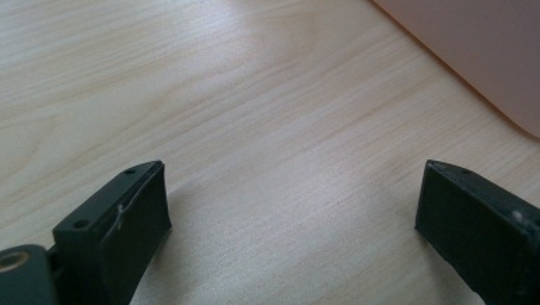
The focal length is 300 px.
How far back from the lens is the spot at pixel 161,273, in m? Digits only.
0.12

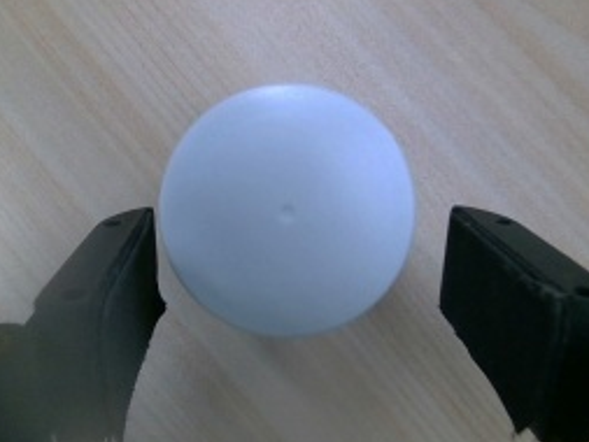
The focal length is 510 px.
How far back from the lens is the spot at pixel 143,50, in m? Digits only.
0.13

